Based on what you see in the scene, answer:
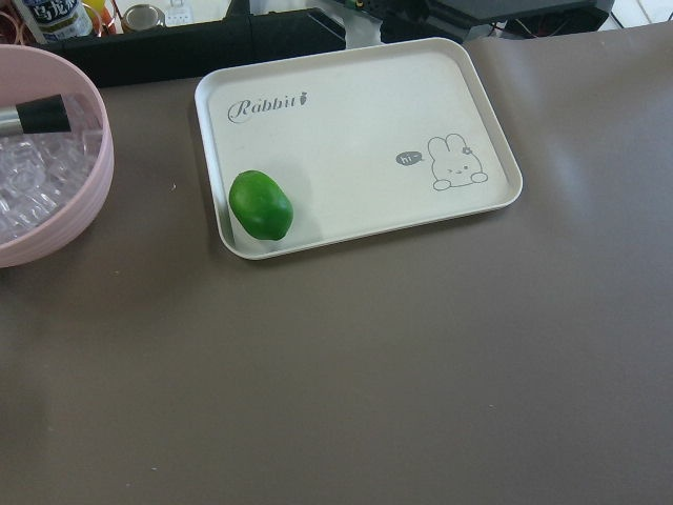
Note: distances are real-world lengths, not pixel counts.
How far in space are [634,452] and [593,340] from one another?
0.098 m

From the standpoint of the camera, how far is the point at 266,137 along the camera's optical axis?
49.8 cm

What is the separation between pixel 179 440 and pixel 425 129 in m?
0.378

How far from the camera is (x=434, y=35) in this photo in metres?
0.579

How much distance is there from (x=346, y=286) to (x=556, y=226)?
0.222 metres

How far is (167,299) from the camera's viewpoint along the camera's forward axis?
0.431 meters

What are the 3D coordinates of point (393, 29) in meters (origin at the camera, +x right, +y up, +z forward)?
(0.071, 0.283, 0.614)

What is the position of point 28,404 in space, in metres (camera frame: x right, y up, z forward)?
(-0.247, -0.120, 0.391)

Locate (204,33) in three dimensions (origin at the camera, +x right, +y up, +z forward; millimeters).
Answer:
(-134, 224, 493)

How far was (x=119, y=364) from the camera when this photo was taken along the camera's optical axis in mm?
408

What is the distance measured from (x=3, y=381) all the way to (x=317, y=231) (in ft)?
0.949

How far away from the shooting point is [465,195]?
491 mm

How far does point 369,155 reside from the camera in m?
0.500

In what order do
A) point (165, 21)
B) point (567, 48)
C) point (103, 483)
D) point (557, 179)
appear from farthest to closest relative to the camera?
1. point (165, 21)
2. point (567, 48)
3. point (557, 179)
4. point (103, 483)

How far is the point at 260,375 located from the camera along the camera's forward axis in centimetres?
41.4

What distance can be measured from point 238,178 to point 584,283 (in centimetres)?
34.0

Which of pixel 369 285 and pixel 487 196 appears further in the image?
pixel 487 196

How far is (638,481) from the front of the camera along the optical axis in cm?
40.6

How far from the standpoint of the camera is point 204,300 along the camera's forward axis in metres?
0.433

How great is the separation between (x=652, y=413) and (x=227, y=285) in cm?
39.2

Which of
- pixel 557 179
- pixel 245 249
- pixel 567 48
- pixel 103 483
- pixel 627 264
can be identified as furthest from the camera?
pixel 567 48

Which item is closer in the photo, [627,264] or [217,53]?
[627,264]
